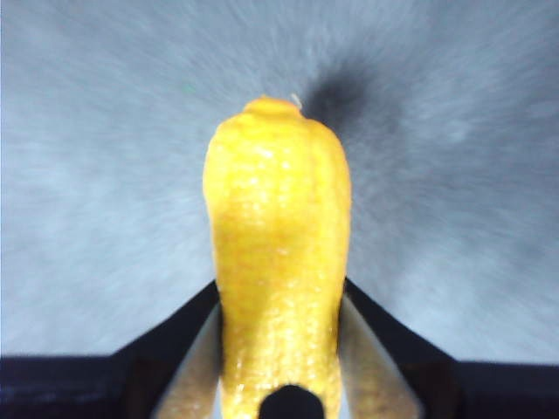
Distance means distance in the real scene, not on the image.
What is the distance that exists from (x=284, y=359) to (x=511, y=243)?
0.12 metres

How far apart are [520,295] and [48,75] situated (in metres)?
0.23

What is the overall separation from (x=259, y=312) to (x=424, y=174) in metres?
0.10

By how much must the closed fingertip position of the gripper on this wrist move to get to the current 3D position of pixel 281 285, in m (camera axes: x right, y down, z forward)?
(-0.001, -0.006, -0.030)

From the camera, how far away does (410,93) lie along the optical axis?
0.522 feet

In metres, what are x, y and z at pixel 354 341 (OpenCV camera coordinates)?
(0.018, 0.036, 0.106)

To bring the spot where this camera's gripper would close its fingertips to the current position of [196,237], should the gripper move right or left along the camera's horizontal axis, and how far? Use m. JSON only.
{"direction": "left", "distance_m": 0.042}

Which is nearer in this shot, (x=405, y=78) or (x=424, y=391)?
(x=424, y=391)

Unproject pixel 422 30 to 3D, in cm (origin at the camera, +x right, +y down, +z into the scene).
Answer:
(5.3, -6.9, 15.3)

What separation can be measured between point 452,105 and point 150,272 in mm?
154

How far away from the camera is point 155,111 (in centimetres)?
17.3

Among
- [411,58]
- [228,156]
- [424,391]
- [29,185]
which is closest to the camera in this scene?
[424,391]

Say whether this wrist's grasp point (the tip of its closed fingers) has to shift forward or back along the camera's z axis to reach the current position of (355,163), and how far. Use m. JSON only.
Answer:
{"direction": "forward", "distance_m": 0.034}

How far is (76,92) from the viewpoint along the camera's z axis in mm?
175

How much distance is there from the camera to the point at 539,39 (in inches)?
5.87

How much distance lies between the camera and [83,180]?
0.604ft

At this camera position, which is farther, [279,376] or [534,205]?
[534,205]

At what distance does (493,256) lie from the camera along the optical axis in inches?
6.66

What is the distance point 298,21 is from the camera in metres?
0.16

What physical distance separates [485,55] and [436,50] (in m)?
0.02

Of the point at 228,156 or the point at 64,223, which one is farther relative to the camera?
the point at 64,223

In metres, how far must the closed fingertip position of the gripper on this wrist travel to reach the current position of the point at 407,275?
0.07

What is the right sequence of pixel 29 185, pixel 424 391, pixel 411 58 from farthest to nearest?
1. pixel 29 185
2. pixel 411 58
3. pixel 424 391

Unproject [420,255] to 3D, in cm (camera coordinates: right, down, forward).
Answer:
(5.9, 2.1, 17.3)

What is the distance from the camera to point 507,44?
0.495 ft

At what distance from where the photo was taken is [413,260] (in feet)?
0.57

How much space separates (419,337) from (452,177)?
0.305 feet
